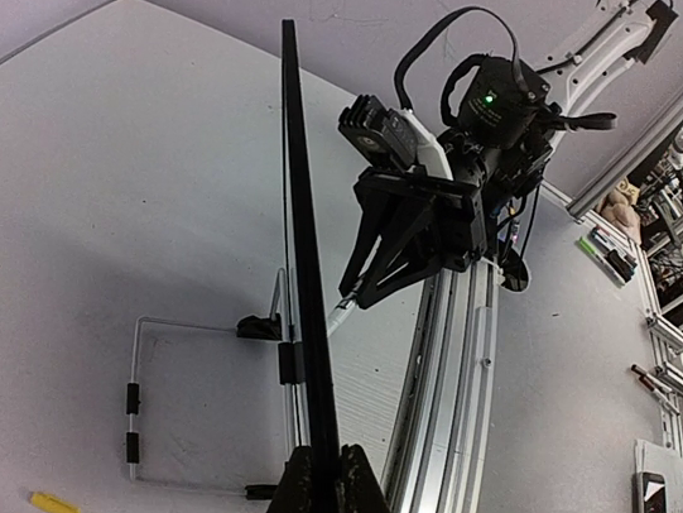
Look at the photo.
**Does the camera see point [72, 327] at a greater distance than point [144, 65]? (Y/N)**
N.

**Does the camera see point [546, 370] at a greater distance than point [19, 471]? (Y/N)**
Y.

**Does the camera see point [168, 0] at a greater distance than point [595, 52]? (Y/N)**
Y.

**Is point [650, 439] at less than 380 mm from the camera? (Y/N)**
N.

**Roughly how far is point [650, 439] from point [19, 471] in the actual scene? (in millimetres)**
It comes to 835 mm.

